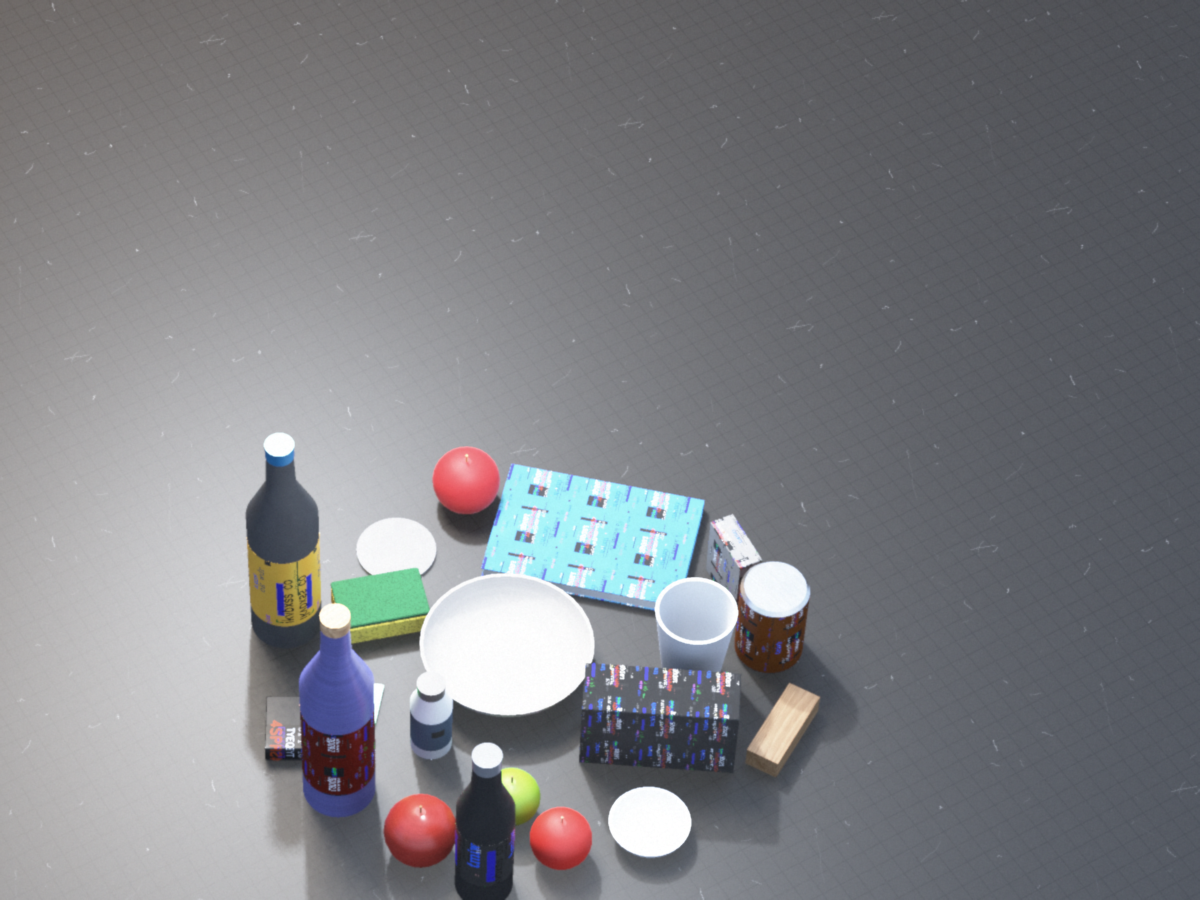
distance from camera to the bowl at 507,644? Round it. 4.2 m
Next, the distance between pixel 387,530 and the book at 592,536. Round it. 0.2 m
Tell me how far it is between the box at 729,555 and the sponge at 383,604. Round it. 0.4 m
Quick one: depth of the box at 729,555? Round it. 4.2 m
